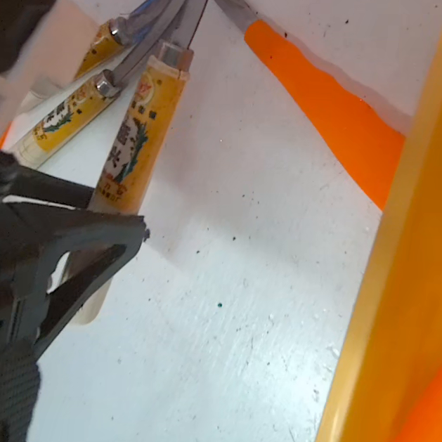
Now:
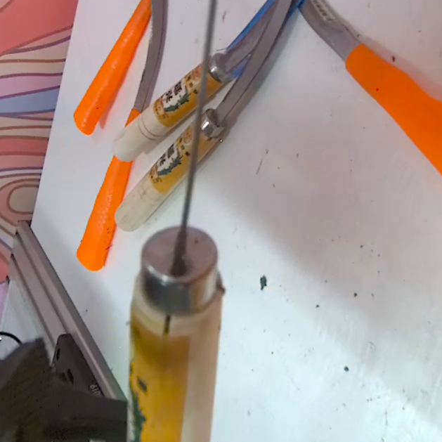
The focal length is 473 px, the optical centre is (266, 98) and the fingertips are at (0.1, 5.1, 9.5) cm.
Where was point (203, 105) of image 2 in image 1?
[100, 65]
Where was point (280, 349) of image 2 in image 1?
[157, 295]
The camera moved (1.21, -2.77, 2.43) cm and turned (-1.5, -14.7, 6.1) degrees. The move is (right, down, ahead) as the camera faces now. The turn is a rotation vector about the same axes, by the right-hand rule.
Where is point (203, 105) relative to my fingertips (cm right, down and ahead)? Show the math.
In image 1: (100, 65)
Lens distortion: small, but non-square pixels can throw off triangulation
Depth by eye ≈ 32.1 cm
Right of the camera = (x - centre x) · depth / focal length = (203 - 266) · 32.1 / 473 = -4.3 cm
Down from the camera = (y - centre y) · depth / focal length = (105 - 98) · 32.1 / 473 = 0.5 cm
From the fingertips = (right, down, depth) - fingertips = (-4.3, 0.5, 32.1) - (0.1, 5.1, 9.5) = (-4.4, -4.6, 22.6) cm
Would the fingertips close on that exact spot? no
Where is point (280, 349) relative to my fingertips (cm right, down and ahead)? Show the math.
In image 1: (157, 295)
Lens distortion: small
Without the rotation = (157, 295) rotated by (1.5, 14.7, -6.1) degrees = (301, 281)
Parallax in y = 281 - 349 = -68 px
Pixels from centre = 281 - 98 = 183 px
Depth = (focal length · move down - pixels from centre · move ahead) / parallax = (473 · (-2.77) - 183 · 2.43) / (-68) = (-1310.21 - 444.69) / (-68) = -1754.9 / (-68) = 25.8 cm
Right of the camera ≈ 0.7 cm
Down from the camera ≈ 12.9 cm
From the fingertips = (right, down, depth) - fingertips = (0.7, 12.9, 25.8) - (0.1, 5.1, 9.5) = (0.6, 7.8, 16.3) cm
Would the fingertips close on that exact spot? no
